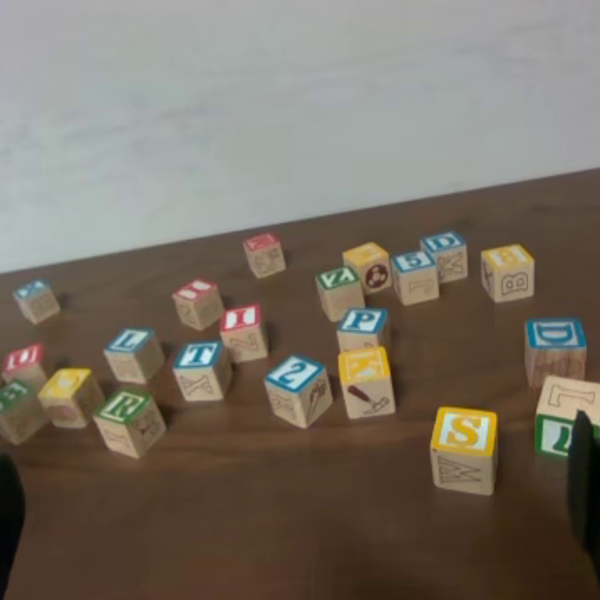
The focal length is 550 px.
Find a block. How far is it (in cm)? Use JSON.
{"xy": [466, 428], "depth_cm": 27.7}
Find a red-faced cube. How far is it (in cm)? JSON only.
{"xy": [243, 334], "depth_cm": 40.3}
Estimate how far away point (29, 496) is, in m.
0.34
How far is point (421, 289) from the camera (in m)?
0.43
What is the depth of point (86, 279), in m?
0.61
